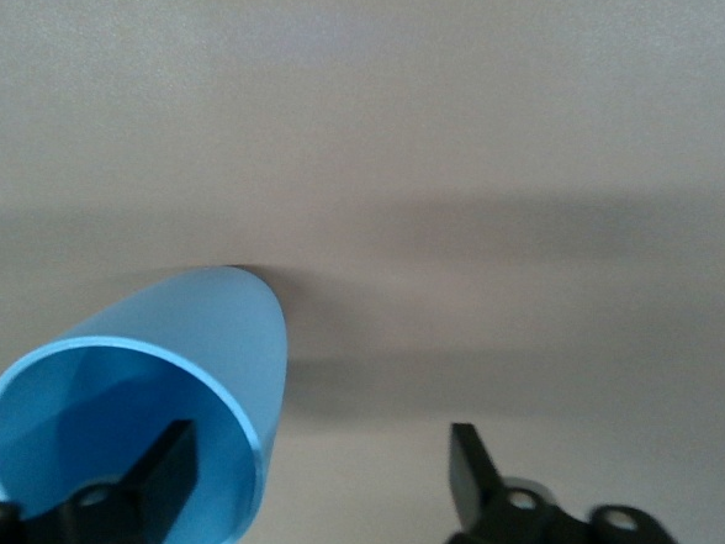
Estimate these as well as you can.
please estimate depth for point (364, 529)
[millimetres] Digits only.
270
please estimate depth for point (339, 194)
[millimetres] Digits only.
212
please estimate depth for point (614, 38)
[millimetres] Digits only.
192
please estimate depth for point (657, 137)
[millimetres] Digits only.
203
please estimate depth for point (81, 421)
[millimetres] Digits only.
164
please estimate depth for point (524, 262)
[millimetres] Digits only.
221
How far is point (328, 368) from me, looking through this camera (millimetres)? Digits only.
239
